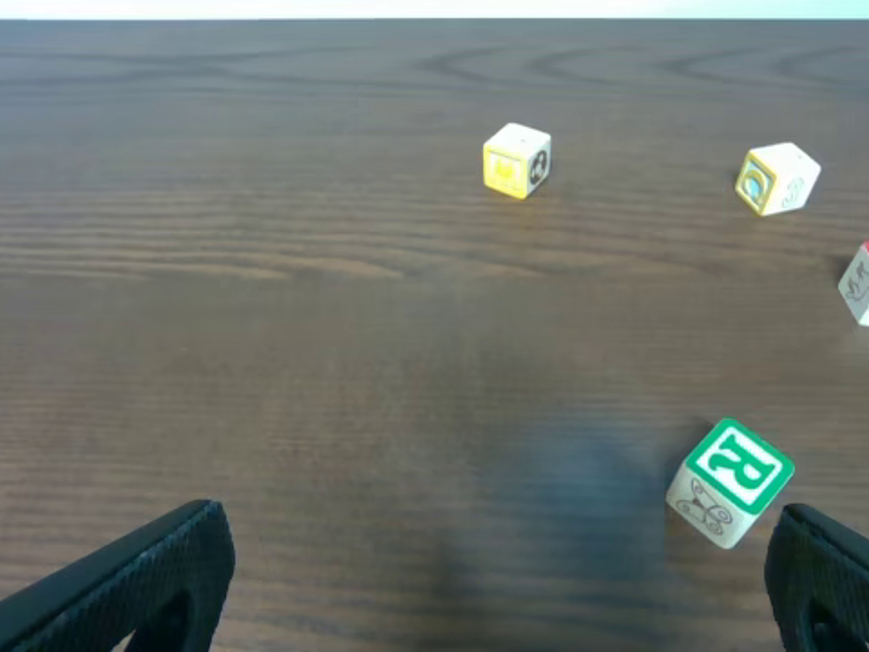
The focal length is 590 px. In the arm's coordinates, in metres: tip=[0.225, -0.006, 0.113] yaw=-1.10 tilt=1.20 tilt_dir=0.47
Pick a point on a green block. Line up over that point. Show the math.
Green block: at (746, 469)
Where the gripper would land: below the picture
Offset right in the picture ~ 0.091 m
Offset up in the picture ~ 0.064 m
Picture right, in the arm's axes = (cos(yaw), sin(yaw)) = (cos(-1.10), sin(-1.10)) = (0.454, -0.891)
Picture up, in the arm's axes = (-sin(yaw), cos(yaw)) = (0.891, 0.454)
Move = offset right * picture right + offset up * picture up = 0.091 * (0.454, -0.891) + 0.064 * (0.891, 0.454) = (0.098, -0.052) m
New position = tip + move = (0.225, -0.006) + (0.098, -0.052) = (0.323, -0.058) m
Length of the move = sqrt(0.098**2 + (-0.052)**2) = 0.111 m
Lined up before moving (within 0.02 m)? 0.111 >= 0.02, so no
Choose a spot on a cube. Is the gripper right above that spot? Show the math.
Cube: at (516, 151)
Where the gripper would land: below the picture
Offset right in the picture ~ 0.013 m
Offset up in the picture ~ 0.266 m
Picture right, in the arm's axes = (cos(yaw), sin(yaw)) = (cos(-1.10), sin(-1.10)) = (0.454, -0.891)
Picture up, in the arm's axes = (-sin(yaw), cos(yaw)) = (0.891, 0.454)
Move = offset right * picture right + offset up * picture up = 0.013 * (0.454, -0.891) + 0.266 * (0.891, 0.454) = (0.243, 0.109) m
New position = tip + move = (0.225, -0.006) + (0.243, 0.109) = (0.468, 0.103) m
Length of the move = sqrt(0.243**2 + 0.109**2) = 0.266 m
Lined up (within 0.02 m)? 0.266 >= 0.02, so no
